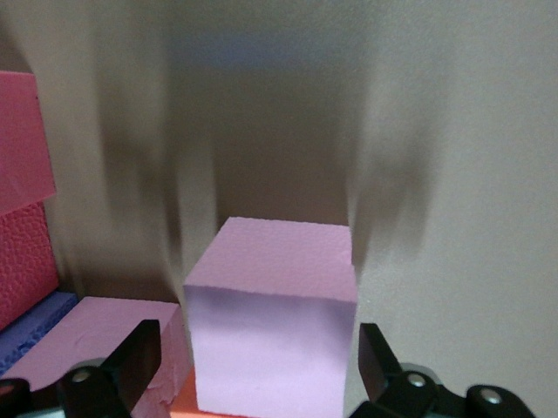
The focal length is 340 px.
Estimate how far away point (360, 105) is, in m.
0.143
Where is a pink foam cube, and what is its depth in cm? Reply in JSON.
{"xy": [270, 291], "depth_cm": 11.1}
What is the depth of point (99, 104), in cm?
15.7
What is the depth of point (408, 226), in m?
0.159
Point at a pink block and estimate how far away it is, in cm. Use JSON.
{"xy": [88, 334], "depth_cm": 17.1}
